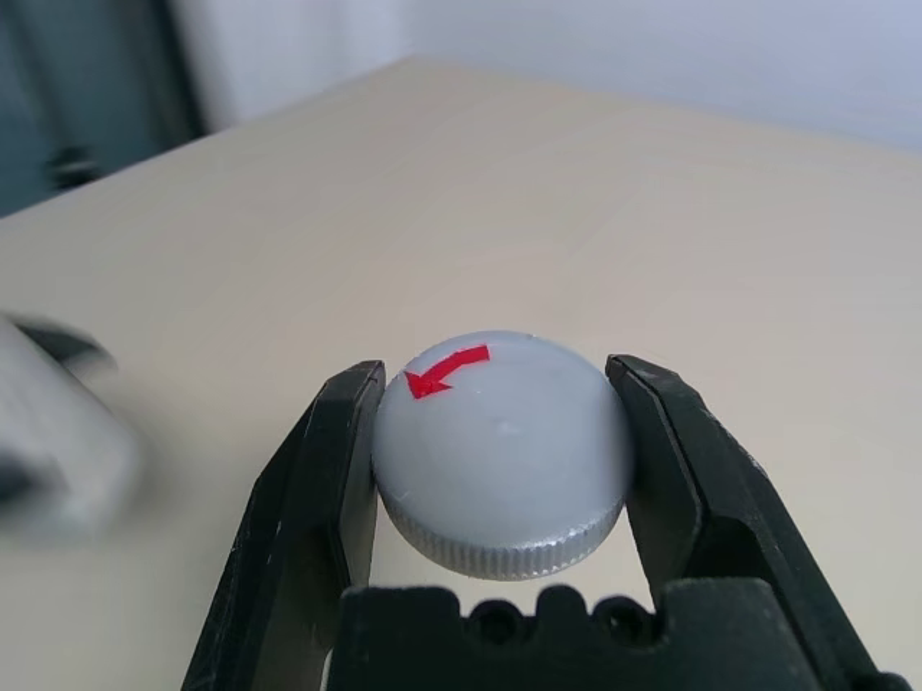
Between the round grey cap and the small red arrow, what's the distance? About 0.9 inches.
